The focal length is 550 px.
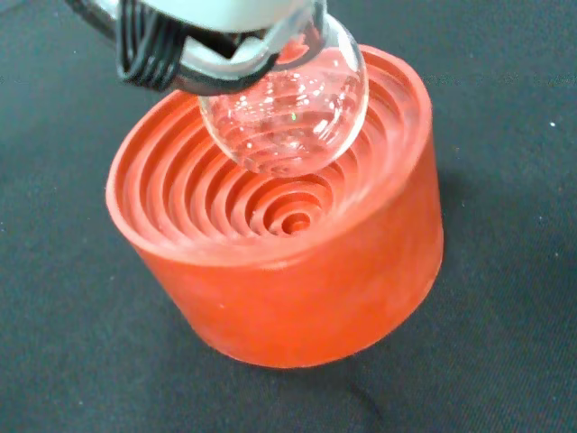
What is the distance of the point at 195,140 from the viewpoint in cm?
18.2

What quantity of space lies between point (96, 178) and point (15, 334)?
8.1 cm

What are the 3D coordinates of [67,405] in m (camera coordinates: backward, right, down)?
(-0.174, -0.070, 0.059)

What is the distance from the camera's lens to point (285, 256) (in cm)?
12.5

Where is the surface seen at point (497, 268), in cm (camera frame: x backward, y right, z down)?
(-16.6, 6.2, 1.5)

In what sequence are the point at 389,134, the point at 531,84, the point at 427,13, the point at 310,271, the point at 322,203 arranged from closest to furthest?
the point at 310,271
the point at 389,134
the point at 322,203
the point at 531,84
the point at 427,13

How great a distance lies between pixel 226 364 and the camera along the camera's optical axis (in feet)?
0.55

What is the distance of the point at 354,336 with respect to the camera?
15.3 centimetres

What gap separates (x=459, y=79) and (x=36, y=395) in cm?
19.8

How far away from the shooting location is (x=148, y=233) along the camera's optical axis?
0.487ft

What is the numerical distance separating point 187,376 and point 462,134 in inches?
5.19

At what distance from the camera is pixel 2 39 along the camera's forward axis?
40.6 cm

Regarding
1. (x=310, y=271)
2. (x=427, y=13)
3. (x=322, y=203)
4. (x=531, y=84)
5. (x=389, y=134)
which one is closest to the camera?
(x=310, y=271)

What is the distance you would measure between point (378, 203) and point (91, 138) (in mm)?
196

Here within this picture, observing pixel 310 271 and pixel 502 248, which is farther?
pixel 502 248

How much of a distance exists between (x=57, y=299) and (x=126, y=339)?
0.131 feet

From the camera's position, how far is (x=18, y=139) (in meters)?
0.30

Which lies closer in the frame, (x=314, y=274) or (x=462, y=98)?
(x=314, y=274)

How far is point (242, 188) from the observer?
0.601ft

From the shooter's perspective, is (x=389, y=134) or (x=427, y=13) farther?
(x=427, y=13)

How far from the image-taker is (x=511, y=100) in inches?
8.45

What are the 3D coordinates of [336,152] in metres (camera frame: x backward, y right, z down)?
(-0.152, 0.013, -0.018)
